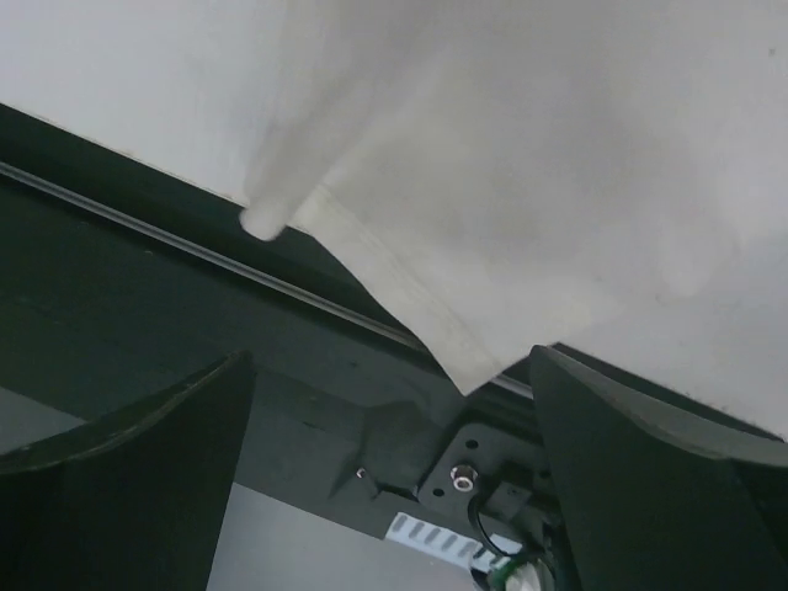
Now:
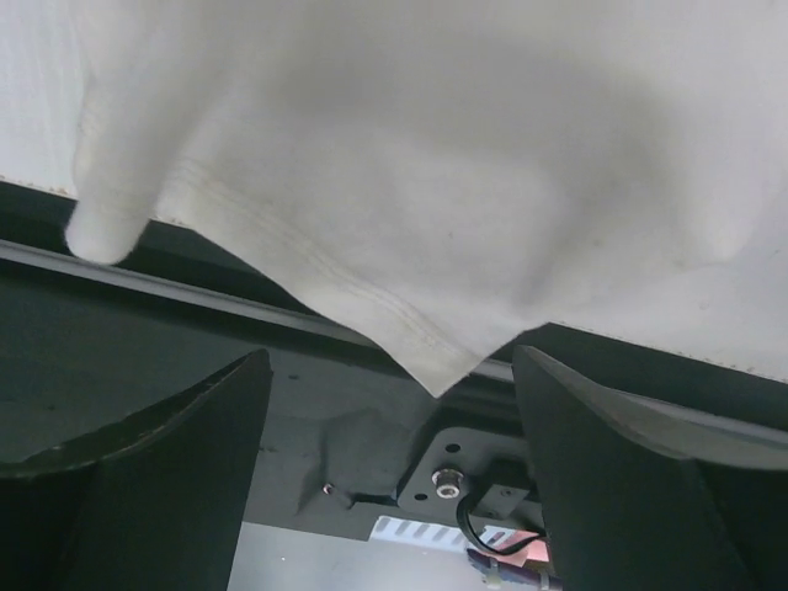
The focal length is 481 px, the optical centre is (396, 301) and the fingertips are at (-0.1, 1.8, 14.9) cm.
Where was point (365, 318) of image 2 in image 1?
[419, 320]
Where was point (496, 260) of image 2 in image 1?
[522, 282]
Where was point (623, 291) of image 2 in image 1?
[618, 321]
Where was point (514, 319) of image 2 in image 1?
[531, 334]
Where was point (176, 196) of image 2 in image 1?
[307, 209]
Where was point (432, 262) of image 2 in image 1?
[475, 280]
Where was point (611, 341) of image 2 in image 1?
[610, 367]
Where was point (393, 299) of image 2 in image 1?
[442, 307]
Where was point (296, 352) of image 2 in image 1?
[360, 343]
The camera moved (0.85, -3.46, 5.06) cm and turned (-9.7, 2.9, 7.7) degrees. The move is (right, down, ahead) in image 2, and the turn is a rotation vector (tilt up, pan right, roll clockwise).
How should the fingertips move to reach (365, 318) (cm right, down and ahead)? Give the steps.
Same point in image 1: (419, 320)
Lens distortion: small
Without the rotation = (419, 320) rotated by (9.7, -2.9, -7.7) degrees = (392, 237)
Disparity in y = 237 - 318 = -81 px
Pixels from centre = 237 - 301 = -64 px
Depth = (focal length * move down - pixels from centre * move ahead) / disparity = (481 * (-3.46) - (-64) * 5.06) / (-81) = (-1664.26 - (-323.84)) / (-81) = -1340.42 / (-81) = 16.5 cm
Right of the camera = (x - centre x) * depth / focal length = (365 - 396) * 16.5 / 481 = -1.1 cm
Down from the camera = (y - centre y) * depth / focal length = (318 - 301) * 16.5 / 481 = 0.6 cm
Offset = (right, down, depth) - fingertips = (-1.1, 0.6, 16.5) - (-0.1, 1.8, 14.9) = (-1.0, -1.2, 1.6) cm
Would closing now pinch that exact spot? no
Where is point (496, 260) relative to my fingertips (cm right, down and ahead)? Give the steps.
Same point in image 1: (522, 282)
Lens distortion: small
Without the rotation = (522, 282) rotated by (9.7, -2.9, -7.7) degrees = (490, 185)
Disparity in y = 185 - 260 = -75 px
Pixels from centre = 185 - 301 = -116 px
Depth = (focal length * move down - pixels from centre * move ahead) / disparity = (481 * (-3.46) - (-116) * 5.06) / (-75) = (-1664.26 - (-586.96)) / (-75) = -1077.3 / (-75) = 14.4 cm
Right of the camera = (x - centre x) * depth / focal length = (496 - 396) * 14.4 / 481 = 3.0 cm
Down from the camera = (y - centre y) * depth / focal length = (260 - 301) * 14.4 / 481 = -1.2 cm
Offset = (right, down, depth) - fingertips = (3.0, -1.2, 14.4) - (-0.1, 1.8, 14.9) = (3.1, -3.0, -0.5) cm
Would closing now pinch that exact spot? no
